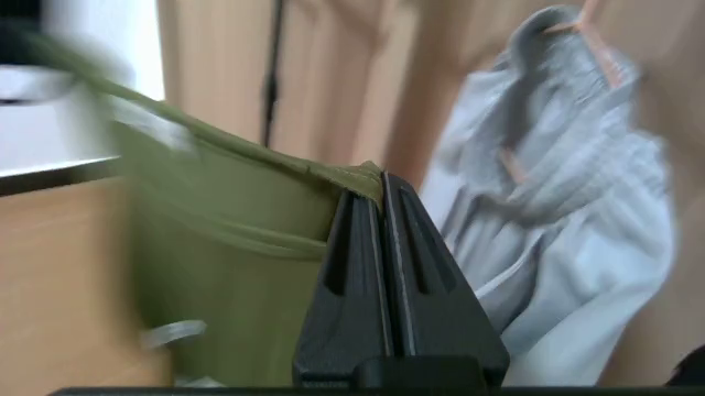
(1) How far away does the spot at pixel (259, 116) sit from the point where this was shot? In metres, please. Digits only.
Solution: 0.930
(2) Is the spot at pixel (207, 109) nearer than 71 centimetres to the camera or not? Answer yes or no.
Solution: No.
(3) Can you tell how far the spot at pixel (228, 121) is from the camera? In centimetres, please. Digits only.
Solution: 103.4
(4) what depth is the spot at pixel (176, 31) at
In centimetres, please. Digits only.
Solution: 103.9
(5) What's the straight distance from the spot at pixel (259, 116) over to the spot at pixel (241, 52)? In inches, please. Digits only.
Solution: 6.3
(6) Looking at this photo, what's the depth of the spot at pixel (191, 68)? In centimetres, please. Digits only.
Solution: 106.5
